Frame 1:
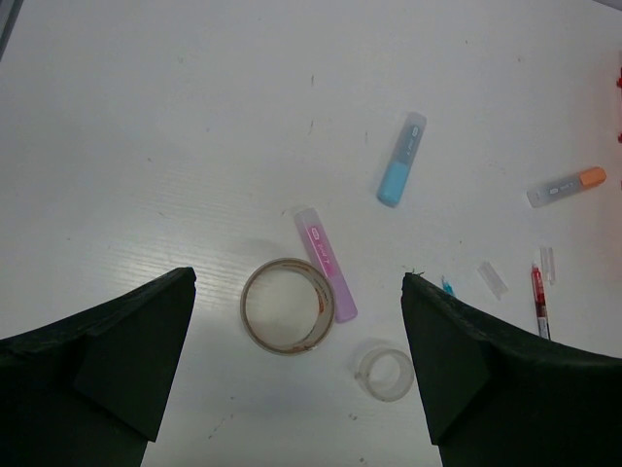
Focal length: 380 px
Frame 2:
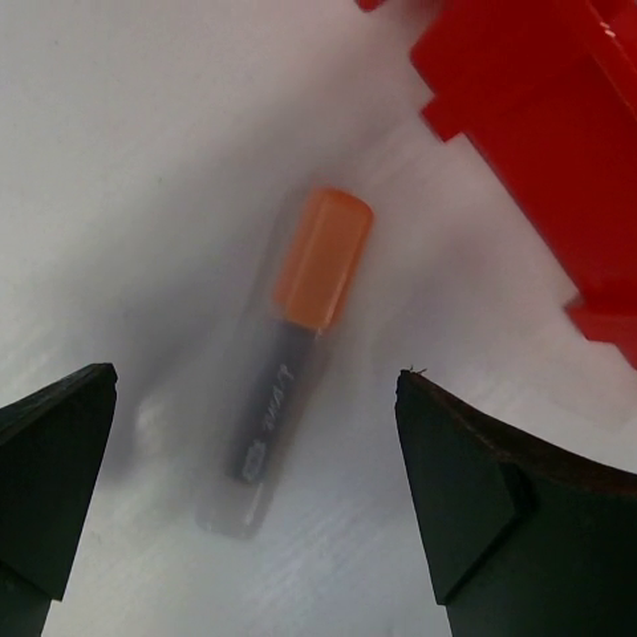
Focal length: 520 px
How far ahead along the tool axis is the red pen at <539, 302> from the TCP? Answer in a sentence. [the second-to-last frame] The forward distance from the fingertips along the gripper's pointing direction to the red pen at <539, 302> is 14.2cm.
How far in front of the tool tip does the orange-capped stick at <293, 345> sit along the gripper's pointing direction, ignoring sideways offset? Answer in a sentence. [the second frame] Projected onto the approach axis, the distance from the fingertips to the orange-capped stick at <293, 345> comes to 1.8cm.
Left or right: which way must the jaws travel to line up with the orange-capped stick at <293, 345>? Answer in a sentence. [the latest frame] With the gripper as reference, the orange-capped stick at <293, 345> sits to the right.
